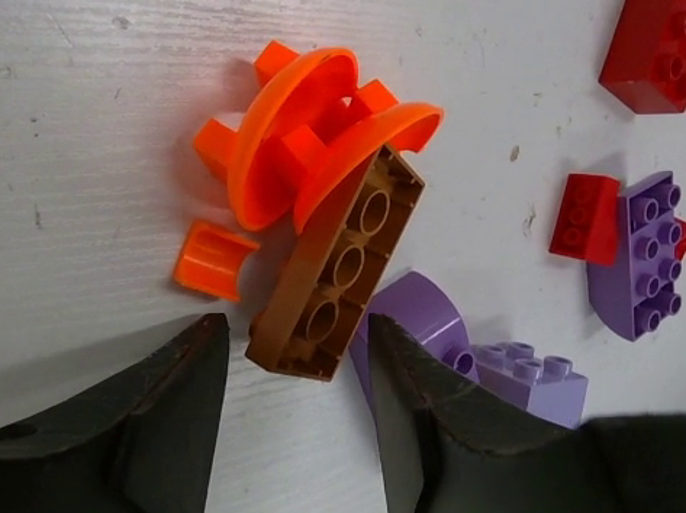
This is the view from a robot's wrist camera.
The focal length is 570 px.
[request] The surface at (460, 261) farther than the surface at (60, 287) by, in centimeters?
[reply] 7.1 cm behind.
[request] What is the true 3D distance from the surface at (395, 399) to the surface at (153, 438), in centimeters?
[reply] Just about 3.9 cm.
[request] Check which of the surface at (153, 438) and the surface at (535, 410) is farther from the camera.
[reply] That would be the surface at (535, 410).
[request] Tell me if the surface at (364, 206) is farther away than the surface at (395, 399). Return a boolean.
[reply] True
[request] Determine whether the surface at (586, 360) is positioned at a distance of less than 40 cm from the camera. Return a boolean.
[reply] True
